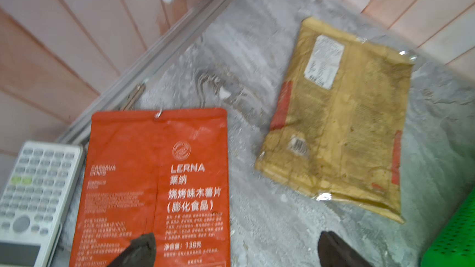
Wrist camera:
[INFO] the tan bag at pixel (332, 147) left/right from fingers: right: 14 cm
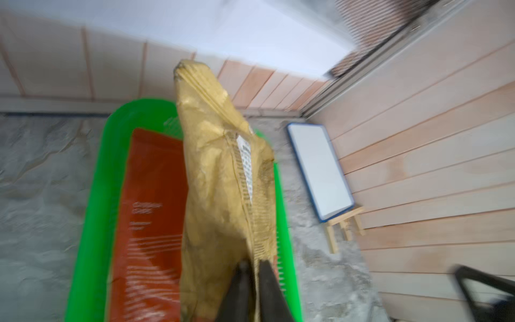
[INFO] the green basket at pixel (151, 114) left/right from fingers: left: 13 cm
